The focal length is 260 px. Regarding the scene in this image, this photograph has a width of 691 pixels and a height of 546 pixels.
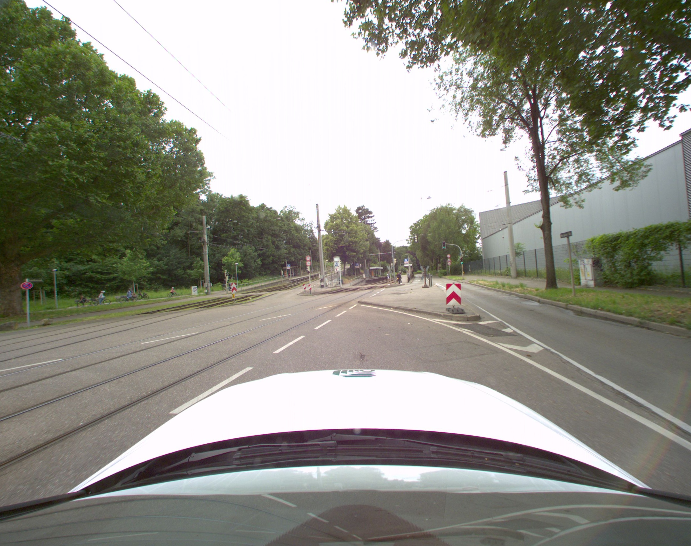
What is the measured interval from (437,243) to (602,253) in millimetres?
38963

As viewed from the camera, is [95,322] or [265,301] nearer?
[95,322]

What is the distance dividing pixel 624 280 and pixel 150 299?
4336cm

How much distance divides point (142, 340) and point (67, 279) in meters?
42.8

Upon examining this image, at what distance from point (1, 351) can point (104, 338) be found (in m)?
2.53

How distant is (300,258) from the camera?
71.7 m

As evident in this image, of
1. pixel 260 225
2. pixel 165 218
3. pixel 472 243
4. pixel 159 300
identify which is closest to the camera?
pixel 165 218

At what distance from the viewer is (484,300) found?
43.5 feet

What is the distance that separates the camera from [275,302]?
19.1 meters

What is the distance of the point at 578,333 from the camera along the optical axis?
6.05 meters

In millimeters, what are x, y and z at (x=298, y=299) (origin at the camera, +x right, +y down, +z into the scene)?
(-4044, 2173, 20366)

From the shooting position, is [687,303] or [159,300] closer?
[687,303]

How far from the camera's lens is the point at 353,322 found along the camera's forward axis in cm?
831

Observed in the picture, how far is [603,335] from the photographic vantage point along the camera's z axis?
5785 millimetres

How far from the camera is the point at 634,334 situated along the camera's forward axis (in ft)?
19.0

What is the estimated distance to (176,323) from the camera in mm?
11485

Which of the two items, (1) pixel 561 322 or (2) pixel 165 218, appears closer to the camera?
(1) pixel 561 322

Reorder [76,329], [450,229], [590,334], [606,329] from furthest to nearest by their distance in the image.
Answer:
[450,229] > [76,329] > [606,329] > [590,334]

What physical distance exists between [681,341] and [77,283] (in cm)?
5447

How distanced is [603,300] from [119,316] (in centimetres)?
2531

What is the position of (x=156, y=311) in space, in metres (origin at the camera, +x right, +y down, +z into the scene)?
(-14.76, 2.98, 19.65)

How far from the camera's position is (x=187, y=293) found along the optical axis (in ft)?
123

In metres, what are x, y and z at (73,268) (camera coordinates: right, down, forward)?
(-38.43, -0.41, 35.97)
